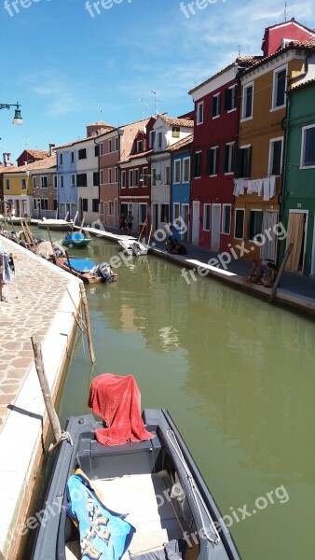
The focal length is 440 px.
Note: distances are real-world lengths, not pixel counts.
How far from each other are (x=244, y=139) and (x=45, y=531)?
1893 centimetres

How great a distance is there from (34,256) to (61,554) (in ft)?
63.3

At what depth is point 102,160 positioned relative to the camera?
1609 inches

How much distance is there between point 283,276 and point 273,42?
10.4m

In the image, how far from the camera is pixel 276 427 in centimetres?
714

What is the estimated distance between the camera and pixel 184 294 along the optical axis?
16.7 m

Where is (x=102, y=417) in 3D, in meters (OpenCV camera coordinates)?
(-0.74, 1.86, 6.02)

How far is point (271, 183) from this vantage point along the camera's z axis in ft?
58.6

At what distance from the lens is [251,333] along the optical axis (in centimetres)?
1193

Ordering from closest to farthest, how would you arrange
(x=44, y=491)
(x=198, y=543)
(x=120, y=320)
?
(x=198, y=543) → (x=44, y=491) → (x=120, y=320)

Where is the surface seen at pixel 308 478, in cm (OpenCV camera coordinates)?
(199, 262, 588)

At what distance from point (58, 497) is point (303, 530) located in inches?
107

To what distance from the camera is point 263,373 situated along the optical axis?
9.34 metres

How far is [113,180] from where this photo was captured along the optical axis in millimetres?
38938

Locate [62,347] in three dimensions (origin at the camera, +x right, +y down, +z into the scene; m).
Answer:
(-1.88, 1.34, 8.83)

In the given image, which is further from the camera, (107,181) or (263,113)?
(107,181)

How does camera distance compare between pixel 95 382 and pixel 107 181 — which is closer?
pixel 95 382

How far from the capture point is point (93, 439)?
5.54m

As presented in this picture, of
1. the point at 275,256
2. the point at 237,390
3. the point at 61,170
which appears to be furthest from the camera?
the point at 61,170

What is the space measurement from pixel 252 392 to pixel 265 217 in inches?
463

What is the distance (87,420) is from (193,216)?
2126 cm

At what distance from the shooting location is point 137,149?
121 ft

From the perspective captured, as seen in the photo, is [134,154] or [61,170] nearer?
[134,154]
